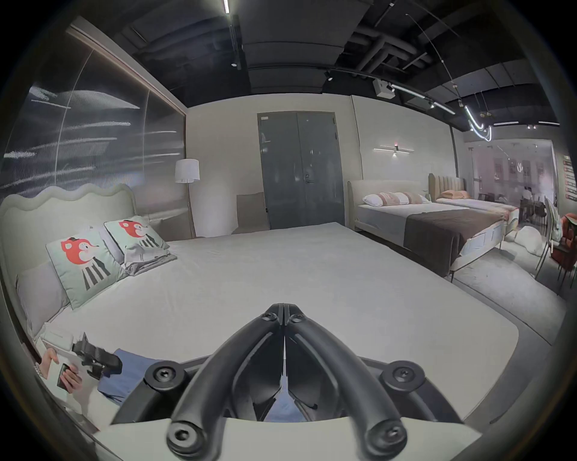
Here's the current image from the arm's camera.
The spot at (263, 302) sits 0.467 m from the camera.
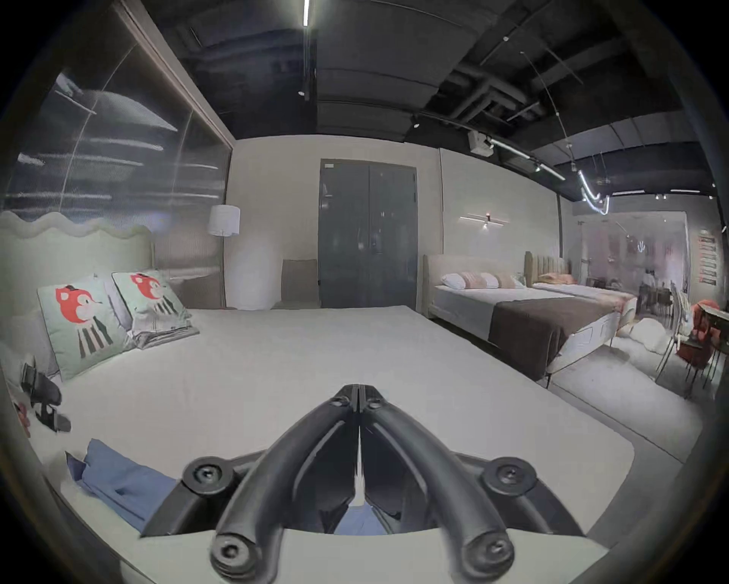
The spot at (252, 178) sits 2.531 m from the camera.
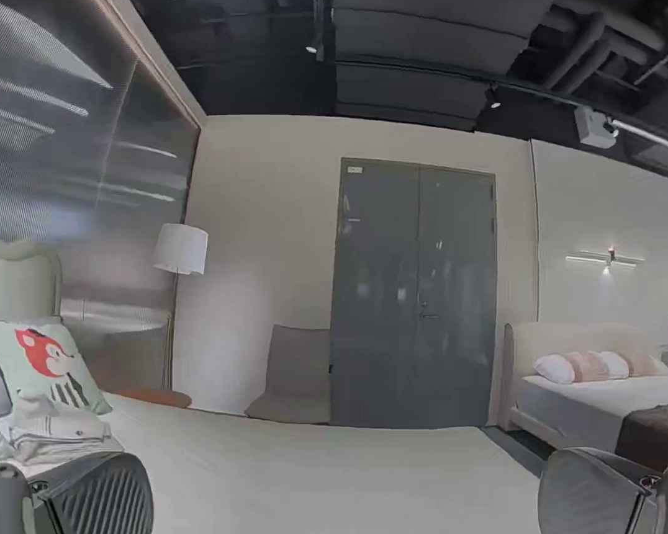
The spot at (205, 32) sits 3.091 m from the camera.
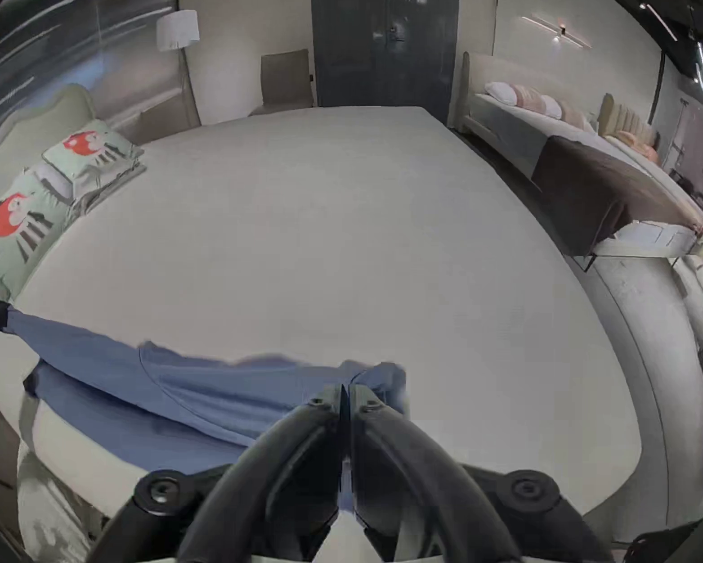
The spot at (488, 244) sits 0.390 m from the camera.
